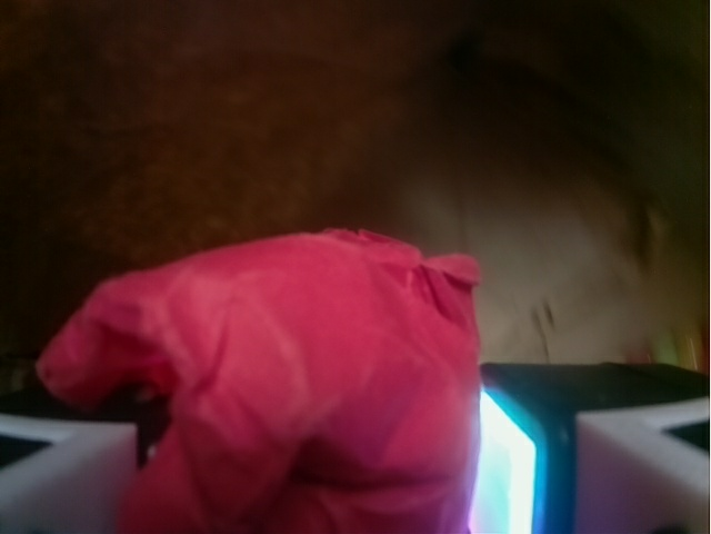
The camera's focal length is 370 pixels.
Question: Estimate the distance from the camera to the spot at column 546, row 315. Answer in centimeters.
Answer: 11.7 cm

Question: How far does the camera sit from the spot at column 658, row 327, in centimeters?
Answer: 10.9 cm

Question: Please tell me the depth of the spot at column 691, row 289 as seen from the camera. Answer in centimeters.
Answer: 10.9 cm

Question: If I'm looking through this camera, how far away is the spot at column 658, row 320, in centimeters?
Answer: 11.0 cm

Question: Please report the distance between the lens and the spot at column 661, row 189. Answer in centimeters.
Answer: 11.5 cm

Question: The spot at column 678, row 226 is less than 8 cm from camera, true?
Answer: Nope

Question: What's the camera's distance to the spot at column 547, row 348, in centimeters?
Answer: 11.5 cm

